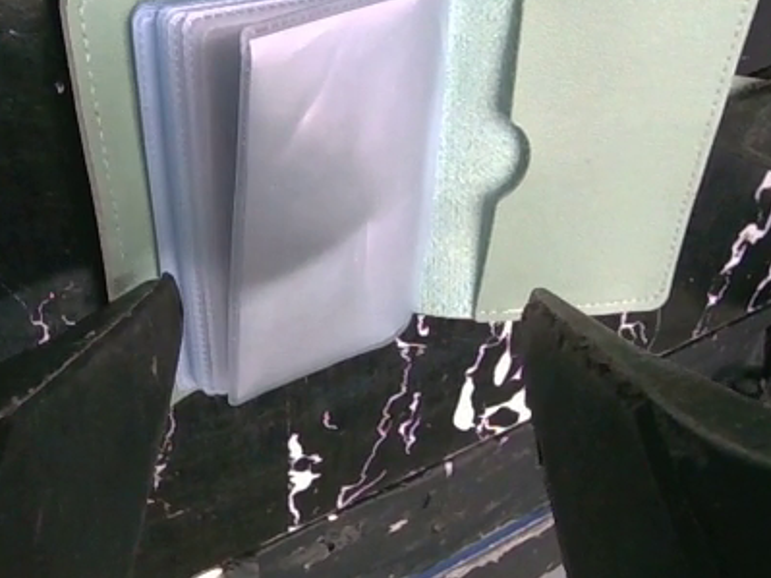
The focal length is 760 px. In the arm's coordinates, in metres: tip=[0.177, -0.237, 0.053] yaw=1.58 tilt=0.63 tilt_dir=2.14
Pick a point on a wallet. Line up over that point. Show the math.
Wallet: pixel (358, 136)
Going straight down, the gripper lands at: (299, 251)
Gap right in the image ≈ 0.016 m
Gap up in the image ≈ 0.023 m
Image right, in the arm's axes = (cos(yaw), sin(yaw)) = (cos(1.58), sin(1.58)) = (-0.009, 1.000)
Image up, in the arm's axes = (-sin(yaw), cos(yaw)) = (-1.000, -0.009)
Move = gap right × image right + gap up × image up = 0.016 × (-0.009, 1.000) + 0.023 × (-1.000, -0.009) = (-0.023, 0.016) m
Target = tip + move = (0.177, -0.237) + (-0.023, 0.016) = (0.154, -0.221) m
Distance to move = √((-0.023)² + 0.016²) = 0.028 m
Lined up already (within 0.02 m)? 0.028 ≥ 0.02, so no
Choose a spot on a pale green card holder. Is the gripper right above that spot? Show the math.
Pale green card holder: pixel (594, 49)
Going straight down, the gripper lands at: (299, 251)
Gap right in the image ≈ 0.075 m
Gap up in the image ≈ 0.033 m
Image right, in the arm's axes = (cos(yaw), sin(yaw)) = (cos(1.58), sin(1.58)) = (-0.009, 1.000)
Image up, in the arm's axes = (-sin(yaw), cos(yaw)) = (-1.000, -0.009)
Move = gap right × image right + gap up × image up = 0.075 × (-0.009, 1.000) + 0.033 × (-1.000, -0.009) = (-0.034, 0.075) m
Target = tip + move = (0.177, -0.237) + (-0.034, 0.075) = (0.143, -0.162) m
Distance to move = √((-0.034)² + 0.075²) = 0.082 m
Lined up (within 0.02 m)? 0.082 ≥ 0.02, so no
